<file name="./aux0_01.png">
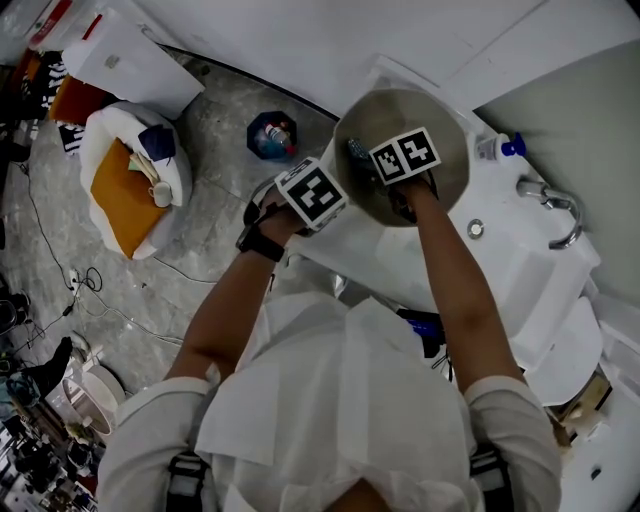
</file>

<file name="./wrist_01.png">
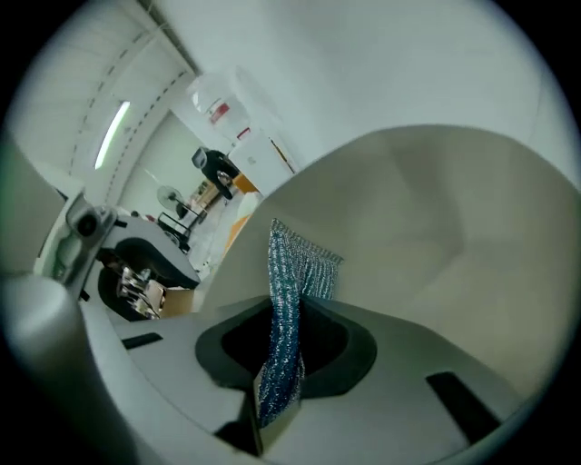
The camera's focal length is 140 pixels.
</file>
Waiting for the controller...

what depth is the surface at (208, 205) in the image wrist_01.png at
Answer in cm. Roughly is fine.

About 348 cm from the camera.

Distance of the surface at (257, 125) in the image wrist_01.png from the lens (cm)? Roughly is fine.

Somewhere near 80 cm.

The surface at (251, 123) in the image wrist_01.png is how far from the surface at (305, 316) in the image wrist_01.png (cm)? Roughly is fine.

~108 cm

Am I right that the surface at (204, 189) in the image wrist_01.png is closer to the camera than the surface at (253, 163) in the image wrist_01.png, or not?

no

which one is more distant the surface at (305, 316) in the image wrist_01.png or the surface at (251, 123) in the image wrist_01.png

Probably the surface at (251, 123) in the image wrist_01.png.

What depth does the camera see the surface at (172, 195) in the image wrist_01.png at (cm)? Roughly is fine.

Roughly 301 cm.

